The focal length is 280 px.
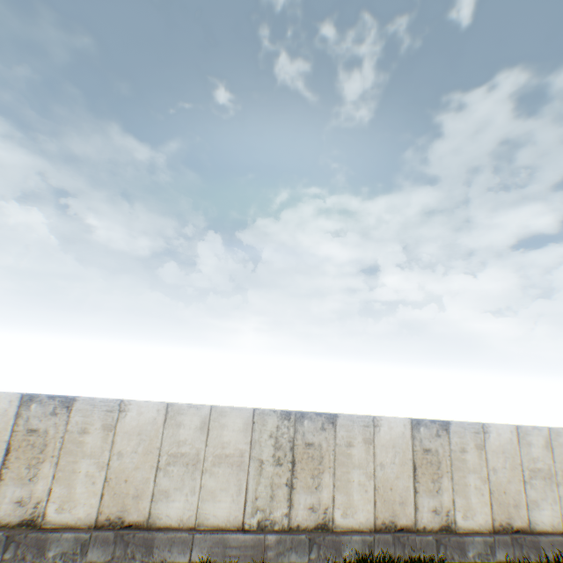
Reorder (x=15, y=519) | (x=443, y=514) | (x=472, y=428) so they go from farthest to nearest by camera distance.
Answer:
(x=472, y=428) > (x=443, y=514) > (x=15, y=519)

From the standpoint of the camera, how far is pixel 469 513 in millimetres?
8328

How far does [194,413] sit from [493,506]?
9.34 m

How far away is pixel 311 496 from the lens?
7836mm

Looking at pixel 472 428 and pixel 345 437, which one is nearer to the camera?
pixel 345 437

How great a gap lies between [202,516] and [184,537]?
0.58 metres

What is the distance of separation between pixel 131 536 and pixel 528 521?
11.3 m

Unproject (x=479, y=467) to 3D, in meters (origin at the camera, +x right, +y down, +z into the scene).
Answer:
(6.14, 5.76, 8.71)

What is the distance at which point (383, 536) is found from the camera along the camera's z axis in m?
7.82

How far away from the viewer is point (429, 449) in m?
8.62

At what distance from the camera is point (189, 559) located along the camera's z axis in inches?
278

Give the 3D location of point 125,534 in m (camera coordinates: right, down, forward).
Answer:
(-3.88, 6.28, 6.99)

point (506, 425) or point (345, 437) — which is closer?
point (345, 437)

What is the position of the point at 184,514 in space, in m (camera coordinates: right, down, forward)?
(-2.52, 6.04, 7.30)

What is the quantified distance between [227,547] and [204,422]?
10.0ft

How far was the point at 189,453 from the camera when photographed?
302 inches

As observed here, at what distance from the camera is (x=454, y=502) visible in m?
8.34

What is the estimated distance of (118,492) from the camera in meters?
7.21

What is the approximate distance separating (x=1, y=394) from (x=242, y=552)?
7498 millimetres

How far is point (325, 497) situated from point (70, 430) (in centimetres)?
712

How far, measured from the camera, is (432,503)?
8.25m

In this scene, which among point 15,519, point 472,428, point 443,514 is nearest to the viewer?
point 15,519

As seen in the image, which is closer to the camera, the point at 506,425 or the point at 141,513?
the point at 141,513
